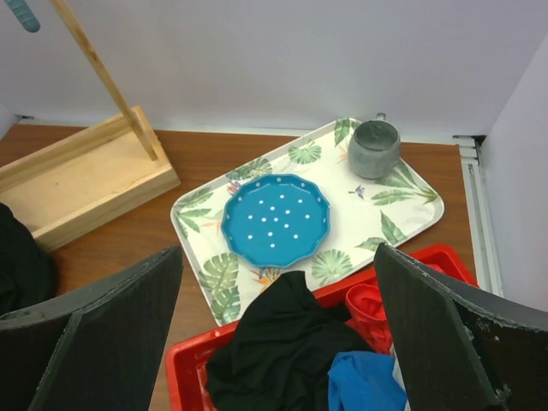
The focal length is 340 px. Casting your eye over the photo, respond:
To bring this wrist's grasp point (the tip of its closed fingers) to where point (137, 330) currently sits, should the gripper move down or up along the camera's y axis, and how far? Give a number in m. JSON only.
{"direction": "down", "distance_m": 0.019}

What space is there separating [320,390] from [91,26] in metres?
0.756

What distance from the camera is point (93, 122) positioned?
0.866 meters

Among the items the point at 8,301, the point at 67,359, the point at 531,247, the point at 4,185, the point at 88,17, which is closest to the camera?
the point at 67,359

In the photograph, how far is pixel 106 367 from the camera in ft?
0.279

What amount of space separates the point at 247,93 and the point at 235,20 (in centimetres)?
15.7

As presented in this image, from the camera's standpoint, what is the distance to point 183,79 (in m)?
0.721

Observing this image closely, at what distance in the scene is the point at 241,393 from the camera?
44.2 cm

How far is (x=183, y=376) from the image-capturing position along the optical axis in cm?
45.6

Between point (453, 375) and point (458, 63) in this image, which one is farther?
point (458, 63)

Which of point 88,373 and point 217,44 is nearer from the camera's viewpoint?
point 88,373

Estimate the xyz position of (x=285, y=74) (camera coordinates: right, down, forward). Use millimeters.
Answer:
(9, -272, 672)

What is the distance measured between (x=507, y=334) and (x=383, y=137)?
58.6 centimetres

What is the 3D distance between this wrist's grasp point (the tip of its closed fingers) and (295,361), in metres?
0.315

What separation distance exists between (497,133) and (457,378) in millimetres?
724

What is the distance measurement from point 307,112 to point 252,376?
54.2 cm

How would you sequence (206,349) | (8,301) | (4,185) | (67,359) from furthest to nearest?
(4,185) → (8,301) → (206,349) → (67,359)

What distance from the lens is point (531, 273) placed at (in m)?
0.501

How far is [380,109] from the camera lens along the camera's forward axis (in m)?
0.703

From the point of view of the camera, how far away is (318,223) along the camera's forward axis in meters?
0.601

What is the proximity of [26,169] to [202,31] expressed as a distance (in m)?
0.498

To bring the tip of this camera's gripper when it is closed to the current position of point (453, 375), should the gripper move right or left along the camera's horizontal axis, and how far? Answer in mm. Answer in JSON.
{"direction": "right", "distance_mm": 44}

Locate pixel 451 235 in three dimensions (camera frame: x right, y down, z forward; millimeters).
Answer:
(298, 42, 585)

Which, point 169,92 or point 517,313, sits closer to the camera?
point 517,313

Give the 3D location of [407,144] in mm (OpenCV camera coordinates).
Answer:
(265, -140, 704)

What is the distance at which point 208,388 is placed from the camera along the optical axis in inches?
17.66

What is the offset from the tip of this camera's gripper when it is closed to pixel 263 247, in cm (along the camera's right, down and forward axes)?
(-2.9, 4.5, 44.1)
